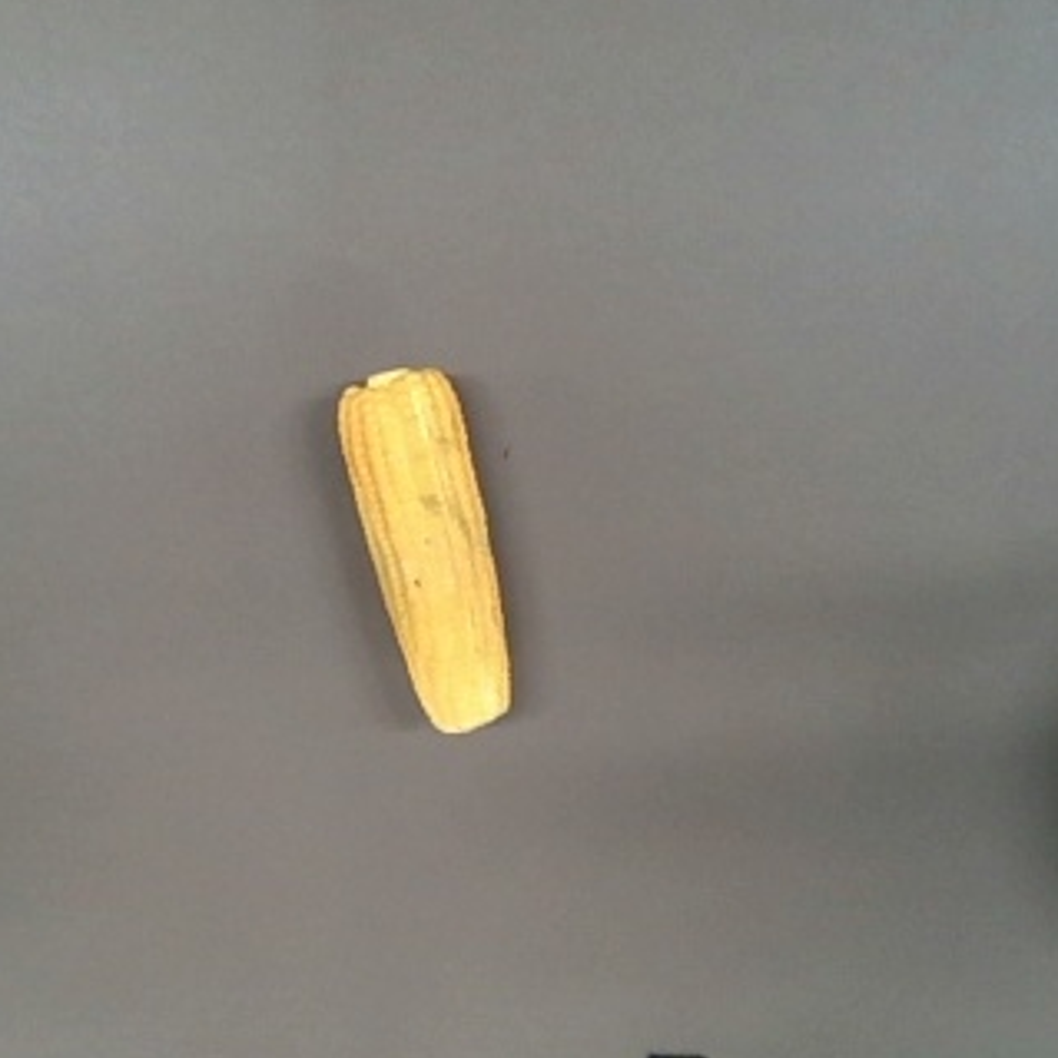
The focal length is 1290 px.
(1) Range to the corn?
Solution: It's about 51.5 cm away.
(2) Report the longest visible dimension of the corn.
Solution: Around 15.5 cm long.
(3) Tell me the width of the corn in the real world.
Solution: Probably around 4.7 cm.
